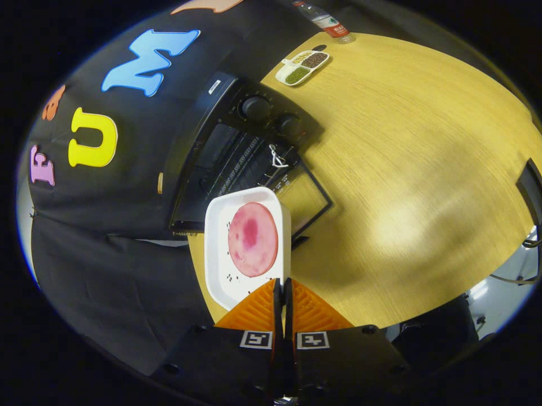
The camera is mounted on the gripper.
**Question:** As seen in the photo, which lies farther from the camera: the white tray at [216, 248] or the spot at pixel [280, 281]?
**Answer:** The white tray at [216, 248] lies farther out.

**Question:** is the light wooden table at [419, 168] nearer to camera compared to the spot at pixel [324, 151]
True or false?
**Answer:** True

**Question:** Is distance camera to the spot at pixel [314, 260] smaller than 5.2in? True or false?
**Answer:** False

**Question:** Depth of the spot at pixel [406, 215] from the viewer?
**Answer:** Roughly 7.0in from the viewpoint.

**Question:** Please estimate how far the light wooden table at [419, 168] lies from the white tray at [216, 248].
**Answer:** ~11.7in

